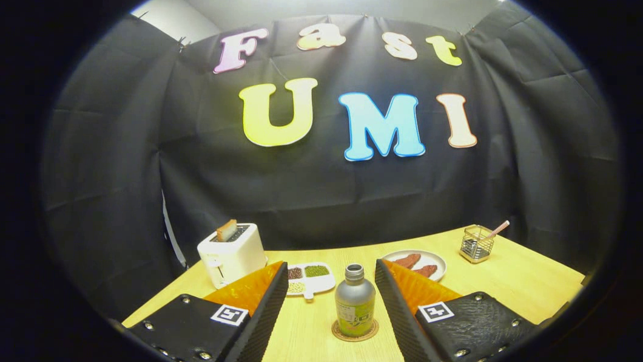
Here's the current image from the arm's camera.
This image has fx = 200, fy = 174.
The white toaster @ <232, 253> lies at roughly 36.3 cm from the camera.
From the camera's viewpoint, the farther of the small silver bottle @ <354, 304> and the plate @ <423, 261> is the plate.
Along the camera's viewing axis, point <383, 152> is 68.7 cm out.
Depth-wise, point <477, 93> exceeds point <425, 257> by 19.5 cm.
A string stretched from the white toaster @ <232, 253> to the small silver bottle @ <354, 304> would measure 27.6 cm.
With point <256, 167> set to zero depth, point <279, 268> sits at -53.4 cm.
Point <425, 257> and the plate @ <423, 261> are 2.6 cm apart.
